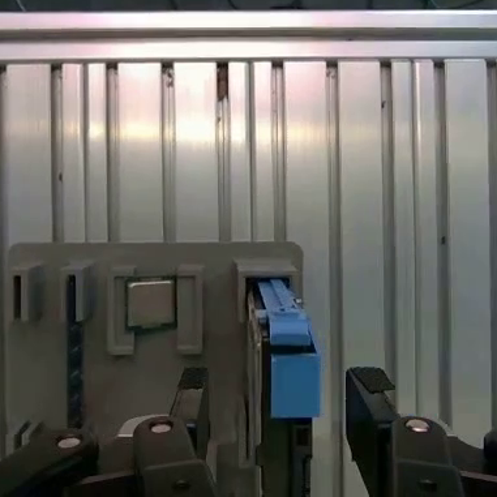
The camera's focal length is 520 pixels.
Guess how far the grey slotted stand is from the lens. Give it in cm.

Roughly 36 centimetres from the viewpoint.

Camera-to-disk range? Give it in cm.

I'd estimate 21 centimetres.

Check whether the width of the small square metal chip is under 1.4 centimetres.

No.

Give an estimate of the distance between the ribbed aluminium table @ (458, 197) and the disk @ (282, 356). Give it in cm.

23 centimetres

